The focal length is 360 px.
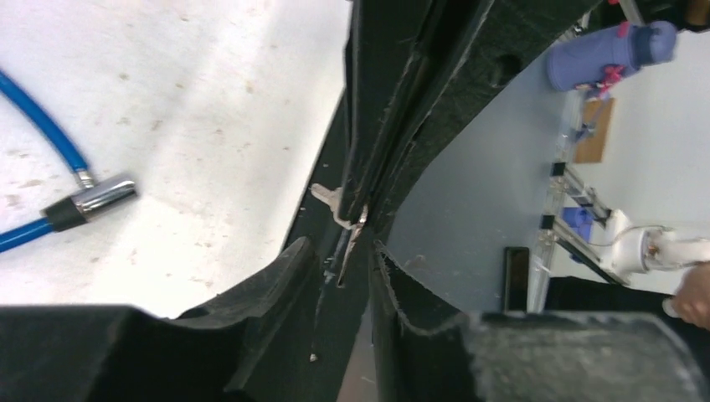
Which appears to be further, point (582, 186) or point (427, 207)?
point (582, 186)

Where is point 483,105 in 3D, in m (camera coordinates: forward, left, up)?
(0.105, -0.038, 0.029)

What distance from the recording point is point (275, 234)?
0.384 m

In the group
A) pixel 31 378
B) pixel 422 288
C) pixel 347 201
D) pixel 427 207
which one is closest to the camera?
pixel 31 378

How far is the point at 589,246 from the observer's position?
2.647 ft

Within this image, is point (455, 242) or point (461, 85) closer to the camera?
point (461, 85)

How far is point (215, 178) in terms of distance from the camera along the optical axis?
34.6 cm

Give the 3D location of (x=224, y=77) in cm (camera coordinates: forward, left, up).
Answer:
(34.9, 12.4, 12.4)

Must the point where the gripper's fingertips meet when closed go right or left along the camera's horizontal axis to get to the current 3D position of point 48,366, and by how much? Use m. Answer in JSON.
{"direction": "left", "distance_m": 0.021}

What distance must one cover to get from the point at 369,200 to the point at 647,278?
1140mm

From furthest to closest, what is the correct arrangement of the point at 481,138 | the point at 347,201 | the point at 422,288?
the point at 481,138, the point at 347,201, the point at 422,288

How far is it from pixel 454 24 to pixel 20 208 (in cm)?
32.2

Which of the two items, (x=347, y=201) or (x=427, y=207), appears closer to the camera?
(x=347, y=201)

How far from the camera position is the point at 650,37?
2.004 feet

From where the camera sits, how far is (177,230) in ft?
1.070

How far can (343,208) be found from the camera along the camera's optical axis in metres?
0.142

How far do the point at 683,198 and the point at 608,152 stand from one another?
1.524ft

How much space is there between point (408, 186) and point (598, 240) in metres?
0.930

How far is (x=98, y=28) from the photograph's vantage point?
0.947 ft

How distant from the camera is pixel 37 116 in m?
0.260

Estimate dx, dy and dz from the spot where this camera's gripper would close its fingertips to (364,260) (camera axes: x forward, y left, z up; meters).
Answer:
(0.303, -0.019, -0.052)

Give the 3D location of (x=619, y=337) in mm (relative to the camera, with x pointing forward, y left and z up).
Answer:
(32, -24, -12)

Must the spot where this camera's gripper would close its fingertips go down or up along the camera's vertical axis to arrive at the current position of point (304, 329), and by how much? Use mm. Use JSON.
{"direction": "down", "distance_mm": 23}

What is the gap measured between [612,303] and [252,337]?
985 millimetres

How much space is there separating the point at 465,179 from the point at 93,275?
1.621 feet

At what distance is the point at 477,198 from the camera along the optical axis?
0.596m

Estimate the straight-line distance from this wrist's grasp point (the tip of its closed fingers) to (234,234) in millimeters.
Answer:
237
